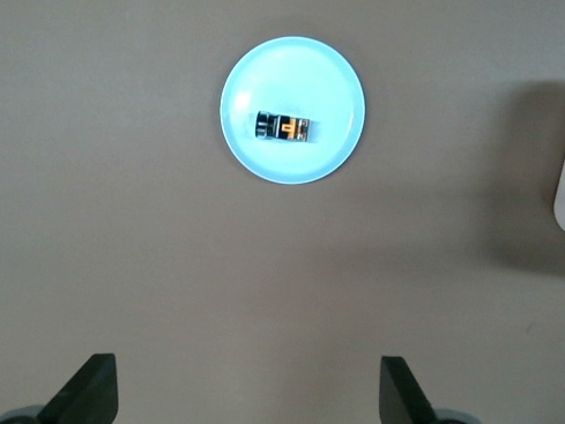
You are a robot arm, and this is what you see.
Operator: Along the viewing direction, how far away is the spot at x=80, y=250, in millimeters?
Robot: 627 mm.
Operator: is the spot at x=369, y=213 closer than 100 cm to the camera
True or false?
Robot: True.
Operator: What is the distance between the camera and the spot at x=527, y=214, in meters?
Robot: 0.612 m.
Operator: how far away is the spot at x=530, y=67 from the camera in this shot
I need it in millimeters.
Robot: 579 mm.
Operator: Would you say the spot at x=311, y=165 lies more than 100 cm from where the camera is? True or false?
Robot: False.
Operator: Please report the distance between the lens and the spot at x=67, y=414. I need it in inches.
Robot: 4.5 in.
